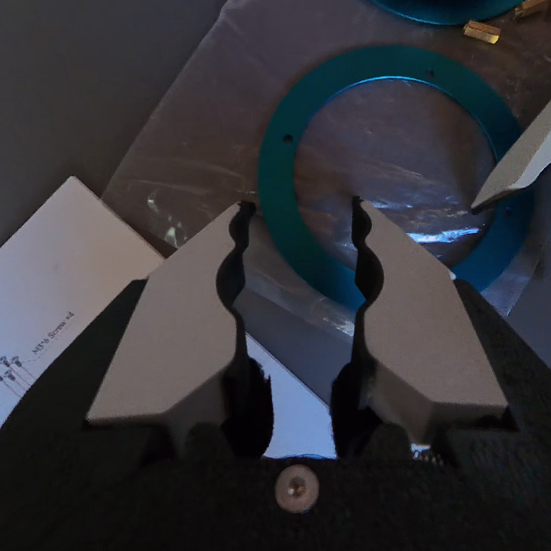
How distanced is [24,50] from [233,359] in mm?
173

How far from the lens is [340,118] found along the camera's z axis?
0.495ft

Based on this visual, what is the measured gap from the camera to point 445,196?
15.0cm

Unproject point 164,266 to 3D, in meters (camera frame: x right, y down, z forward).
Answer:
(-0.029, -0.003, 0.101)

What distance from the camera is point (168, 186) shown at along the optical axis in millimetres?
156

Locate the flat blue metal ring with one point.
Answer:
[345, 68]

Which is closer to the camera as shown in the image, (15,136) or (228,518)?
(228,518)

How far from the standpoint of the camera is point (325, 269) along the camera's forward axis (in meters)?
0.150

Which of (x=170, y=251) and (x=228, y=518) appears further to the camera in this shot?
(x=170, y=251)

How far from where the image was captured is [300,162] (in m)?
0.153

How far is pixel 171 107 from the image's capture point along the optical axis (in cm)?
15.5

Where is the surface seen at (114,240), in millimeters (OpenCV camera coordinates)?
(-67, -16, 157)

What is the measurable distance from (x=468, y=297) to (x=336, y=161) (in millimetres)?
89

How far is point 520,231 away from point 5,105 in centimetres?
22.8

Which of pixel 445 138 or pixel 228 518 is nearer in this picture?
pixel 228 518

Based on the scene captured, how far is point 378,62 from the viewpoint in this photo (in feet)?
0.484

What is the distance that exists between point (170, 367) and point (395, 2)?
174mm

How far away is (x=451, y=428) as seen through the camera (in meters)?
0.063
